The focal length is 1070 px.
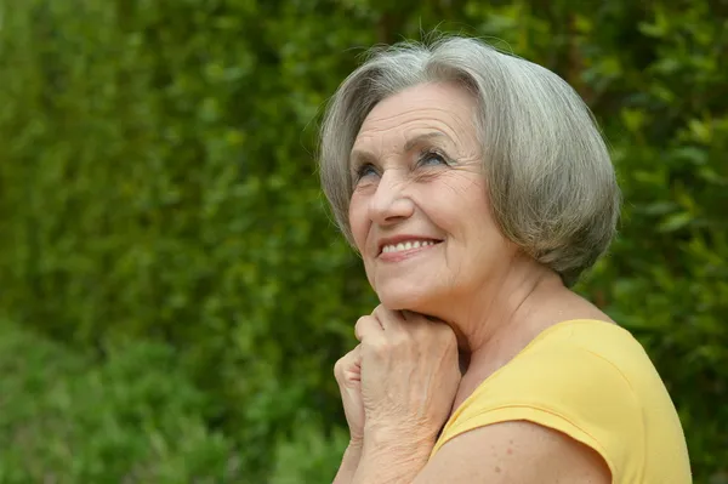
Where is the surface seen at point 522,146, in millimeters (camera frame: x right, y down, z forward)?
(320, -194, 2156)

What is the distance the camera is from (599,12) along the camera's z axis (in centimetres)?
347

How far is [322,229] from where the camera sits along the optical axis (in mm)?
4852

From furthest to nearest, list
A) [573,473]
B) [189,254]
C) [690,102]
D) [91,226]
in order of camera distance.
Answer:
[91,226] > [189,254] > [690,102] > [573,473]

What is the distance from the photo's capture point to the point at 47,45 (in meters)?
8.56

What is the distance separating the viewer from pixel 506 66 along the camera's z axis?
7.28 ft

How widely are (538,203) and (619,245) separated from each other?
134cm

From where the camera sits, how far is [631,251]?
3.47 m

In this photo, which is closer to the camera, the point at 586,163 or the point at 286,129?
the point at 586,163

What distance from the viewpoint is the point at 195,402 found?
563 centimetres

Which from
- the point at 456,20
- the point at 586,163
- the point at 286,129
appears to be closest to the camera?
the point at 586,163

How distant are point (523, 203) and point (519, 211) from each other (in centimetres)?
2

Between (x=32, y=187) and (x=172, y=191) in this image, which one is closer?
(x=172, y=191)

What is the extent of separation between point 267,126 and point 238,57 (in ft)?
1.40

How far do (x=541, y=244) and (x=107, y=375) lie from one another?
4699 millimetres

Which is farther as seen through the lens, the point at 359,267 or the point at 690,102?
the point at 359,267

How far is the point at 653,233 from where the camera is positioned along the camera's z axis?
136 inches

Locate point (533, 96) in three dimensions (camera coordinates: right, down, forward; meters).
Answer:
(0.35, -0.30, 2.19)

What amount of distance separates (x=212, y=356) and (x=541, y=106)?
159 inches

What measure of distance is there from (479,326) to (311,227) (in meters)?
2.63

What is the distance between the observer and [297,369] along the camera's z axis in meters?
5.11

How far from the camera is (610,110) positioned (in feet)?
11.9

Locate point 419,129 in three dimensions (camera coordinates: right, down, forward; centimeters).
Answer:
(12, -24, 226)
